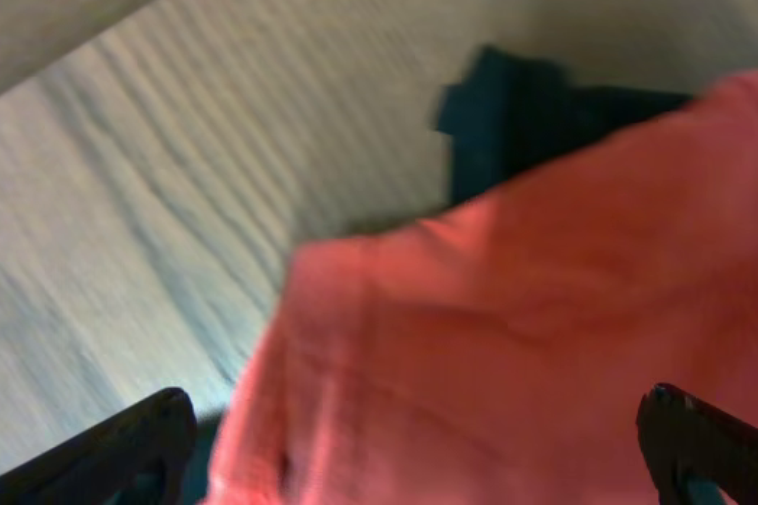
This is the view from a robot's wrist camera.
What is the up/down distance the TCP must travel in the tool frame to align with the dark cloth near (520,116)? Roughly is fine. Use a full sentence. -> The tool-frame vertical offset from the gripper line to the dark cloth near (520,116) comes out to 2 inches up.
How far past the fingertips, in the pointing direction, is the dark cloth near (520,116)? Roughly is fine. Use a full sentence. -> The forward offset of the dark cloth near (520,116) from the gripper's fingertips along the gripper's axis is 3 inches.
